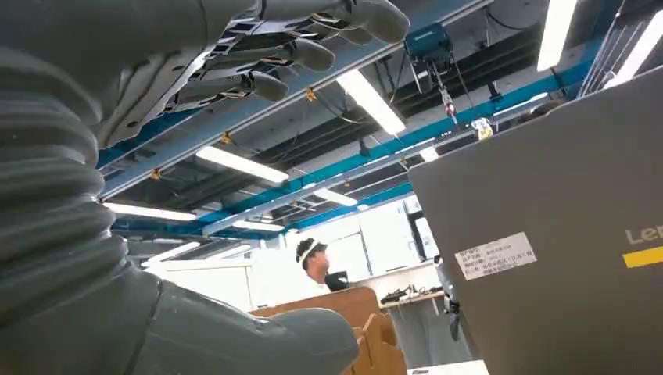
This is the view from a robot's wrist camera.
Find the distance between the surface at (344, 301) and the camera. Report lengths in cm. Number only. 28
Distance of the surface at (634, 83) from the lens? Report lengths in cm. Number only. 26
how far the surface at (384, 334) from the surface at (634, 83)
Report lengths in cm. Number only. 27
